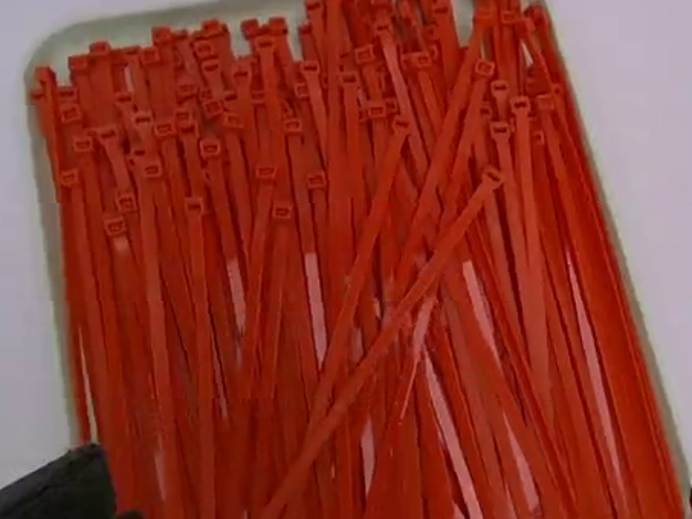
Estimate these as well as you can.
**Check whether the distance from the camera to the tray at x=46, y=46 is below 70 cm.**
Yes.

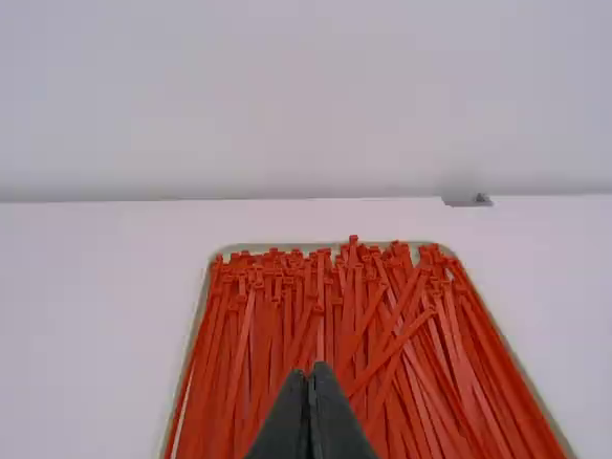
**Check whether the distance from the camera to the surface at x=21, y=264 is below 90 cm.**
Yes.

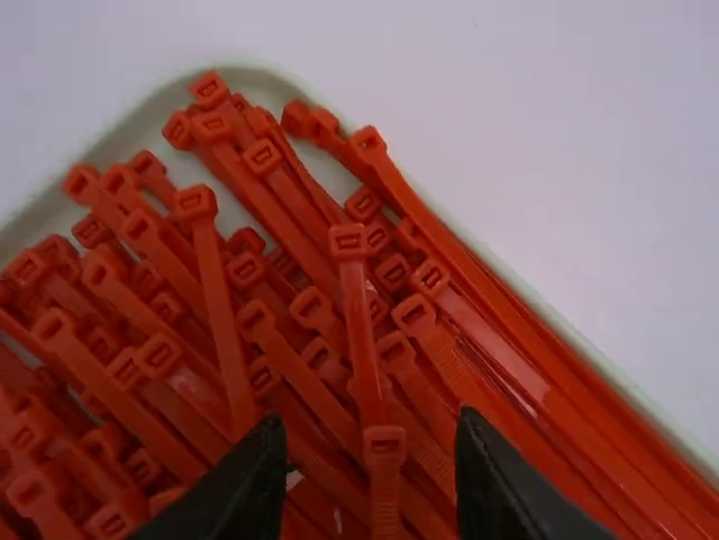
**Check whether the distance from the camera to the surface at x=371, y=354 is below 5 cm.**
No.

